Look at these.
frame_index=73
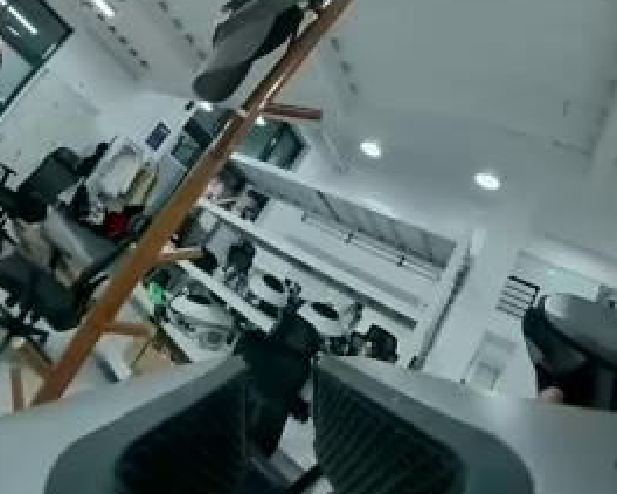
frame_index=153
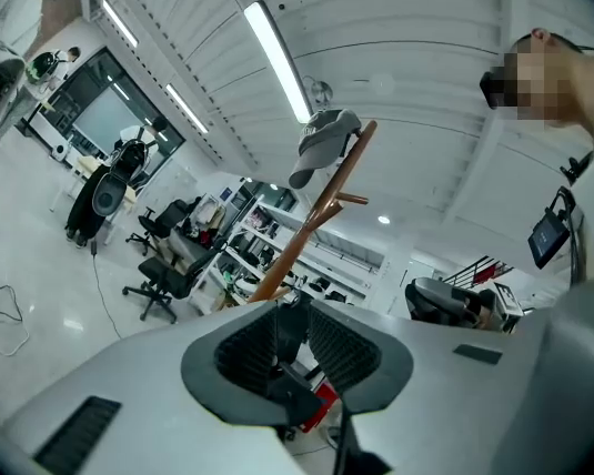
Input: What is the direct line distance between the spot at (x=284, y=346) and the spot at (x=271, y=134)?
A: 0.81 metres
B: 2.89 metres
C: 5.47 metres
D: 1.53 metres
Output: B
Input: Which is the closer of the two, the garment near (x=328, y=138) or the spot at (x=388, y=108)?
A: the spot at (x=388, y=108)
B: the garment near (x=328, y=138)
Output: B
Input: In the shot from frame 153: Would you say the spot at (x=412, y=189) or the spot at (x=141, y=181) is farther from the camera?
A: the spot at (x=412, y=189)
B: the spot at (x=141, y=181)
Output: B
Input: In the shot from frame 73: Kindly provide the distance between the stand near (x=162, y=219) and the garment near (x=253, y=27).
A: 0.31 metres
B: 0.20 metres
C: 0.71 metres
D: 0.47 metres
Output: A
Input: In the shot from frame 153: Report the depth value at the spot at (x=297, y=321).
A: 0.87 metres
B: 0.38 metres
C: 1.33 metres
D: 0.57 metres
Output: C
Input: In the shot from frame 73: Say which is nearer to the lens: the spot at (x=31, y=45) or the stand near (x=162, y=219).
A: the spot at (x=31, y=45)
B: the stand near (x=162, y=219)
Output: B
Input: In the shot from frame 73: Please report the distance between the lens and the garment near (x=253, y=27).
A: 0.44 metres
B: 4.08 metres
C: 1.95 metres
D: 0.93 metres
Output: A
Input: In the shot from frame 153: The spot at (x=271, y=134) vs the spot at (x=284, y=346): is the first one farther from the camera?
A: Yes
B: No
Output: A
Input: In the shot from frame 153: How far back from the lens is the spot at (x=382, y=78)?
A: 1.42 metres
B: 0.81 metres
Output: B
